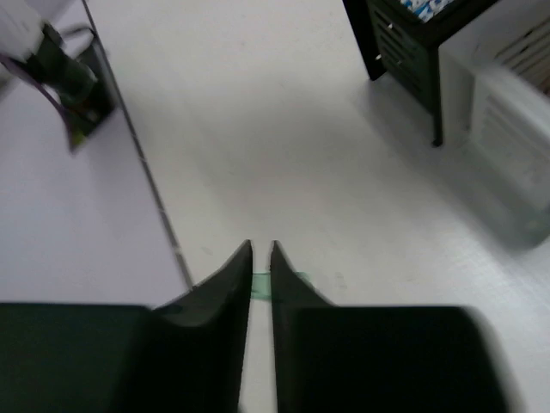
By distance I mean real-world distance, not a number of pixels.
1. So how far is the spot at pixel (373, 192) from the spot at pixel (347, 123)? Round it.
Somewhere around 8 centimeters.
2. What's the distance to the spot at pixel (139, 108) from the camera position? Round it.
Roughly 51 centimeters.
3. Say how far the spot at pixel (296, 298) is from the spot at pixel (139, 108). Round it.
roughly 51 centimeters
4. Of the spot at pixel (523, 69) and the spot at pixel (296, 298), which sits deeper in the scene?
That would be the spot at pixel (523, 69).
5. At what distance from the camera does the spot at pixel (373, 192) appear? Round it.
That's 31 centimeters.
